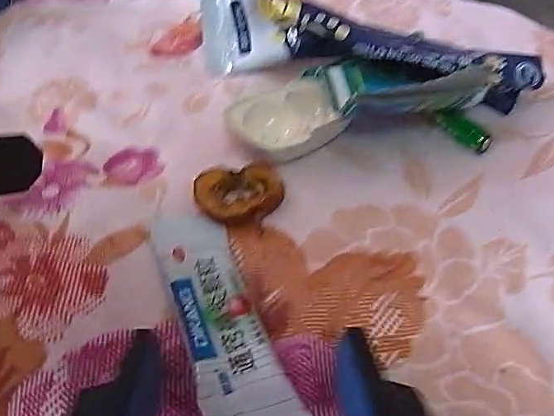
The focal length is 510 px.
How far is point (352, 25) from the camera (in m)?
0.198
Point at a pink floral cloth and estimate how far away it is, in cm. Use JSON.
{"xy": [542, 272], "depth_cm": 14.6}
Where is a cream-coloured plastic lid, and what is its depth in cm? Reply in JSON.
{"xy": [282, 119], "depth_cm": 18.2}
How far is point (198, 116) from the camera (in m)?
0.203
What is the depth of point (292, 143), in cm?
17.4
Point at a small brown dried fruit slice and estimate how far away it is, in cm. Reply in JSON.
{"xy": [237, 191], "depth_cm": 16.4}
